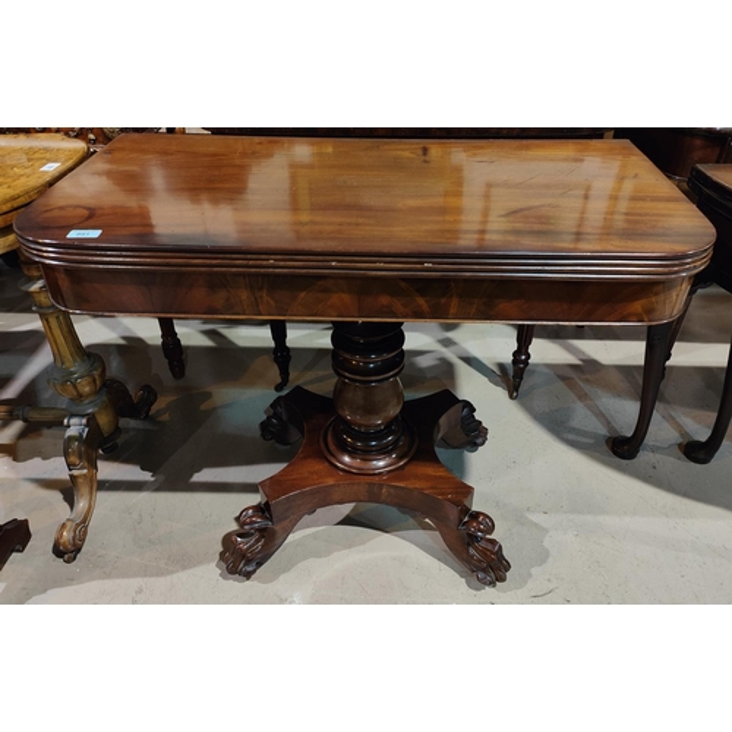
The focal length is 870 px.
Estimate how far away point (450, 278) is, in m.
1.12
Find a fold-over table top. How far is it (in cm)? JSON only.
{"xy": [372, 205], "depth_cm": 120.9}
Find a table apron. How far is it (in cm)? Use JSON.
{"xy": [362, 296], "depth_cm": 114.0}
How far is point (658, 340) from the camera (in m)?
1.50
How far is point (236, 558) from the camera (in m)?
1.44
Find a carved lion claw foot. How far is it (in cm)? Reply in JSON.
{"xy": [485, 549], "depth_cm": 142.6}
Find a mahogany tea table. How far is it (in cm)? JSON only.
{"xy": [372, 281], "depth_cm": 112.8}
